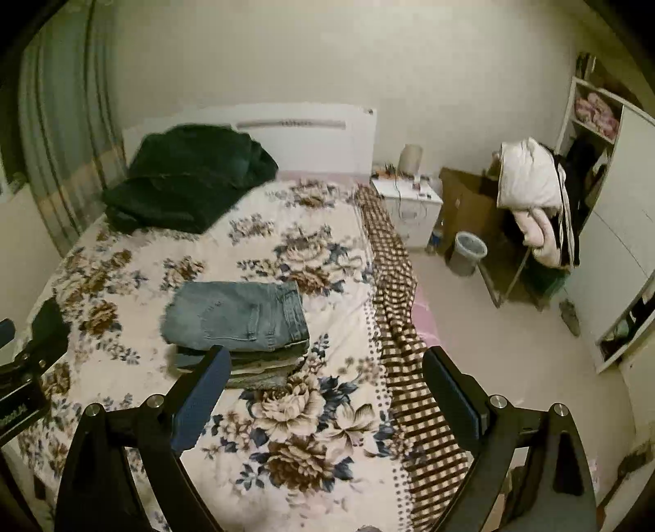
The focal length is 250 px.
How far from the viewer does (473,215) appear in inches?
53.85

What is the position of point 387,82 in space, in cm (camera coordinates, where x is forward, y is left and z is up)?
(110.7, -35.3, 113.2)

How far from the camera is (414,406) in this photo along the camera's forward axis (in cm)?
49.5

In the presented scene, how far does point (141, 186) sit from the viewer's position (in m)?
0.84

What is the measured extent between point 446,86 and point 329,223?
48.27 inches

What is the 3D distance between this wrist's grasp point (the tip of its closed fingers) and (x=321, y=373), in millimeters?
460

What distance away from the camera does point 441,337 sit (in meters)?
1.20

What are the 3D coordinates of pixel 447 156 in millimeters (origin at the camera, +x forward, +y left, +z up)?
(1463, -847, 846)

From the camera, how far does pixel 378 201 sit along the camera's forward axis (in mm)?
1185

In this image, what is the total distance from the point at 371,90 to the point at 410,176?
62.3 cm

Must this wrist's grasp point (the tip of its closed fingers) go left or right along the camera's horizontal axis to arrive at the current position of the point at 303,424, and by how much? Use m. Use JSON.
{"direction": "left", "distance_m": 0.048}

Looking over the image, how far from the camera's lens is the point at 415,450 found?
0.42 m

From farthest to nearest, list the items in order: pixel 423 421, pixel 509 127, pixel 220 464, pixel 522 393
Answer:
pixel 509 127
pixel 522 393
pixel 423 421
pixel 220 464

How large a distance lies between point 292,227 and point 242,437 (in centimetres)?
75.6

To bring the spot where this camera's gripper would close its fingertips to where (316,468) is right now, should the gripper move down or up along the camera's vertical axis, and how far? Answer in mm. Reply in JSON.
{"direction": "down", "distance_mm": 342}

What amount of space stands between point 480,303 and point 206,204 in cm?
160.8

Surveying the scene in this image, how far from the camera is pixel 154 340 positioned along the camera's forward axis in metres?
0.56

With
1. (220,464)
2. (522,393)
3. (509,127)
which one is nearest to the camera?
(220,464)

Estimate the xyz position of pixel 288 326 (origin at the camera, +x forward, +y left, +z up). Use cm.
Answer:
(43.2, 6.6, -8.5)

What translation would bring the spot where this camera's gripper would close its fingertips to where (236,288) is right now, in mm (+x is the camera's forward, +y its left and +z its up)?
(385, 191, 14)

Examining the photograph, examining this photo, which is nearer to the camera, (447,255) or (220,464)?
(220,464)

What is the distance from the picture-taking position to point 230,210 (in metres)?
1.04

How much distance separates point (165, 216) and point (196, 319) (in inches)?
26.22

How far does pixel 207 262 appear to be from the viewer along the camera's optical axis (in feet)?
2.59

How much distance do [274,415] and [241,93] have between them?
1520 millimetres

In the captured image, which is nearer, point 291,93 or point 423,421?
point 423,421
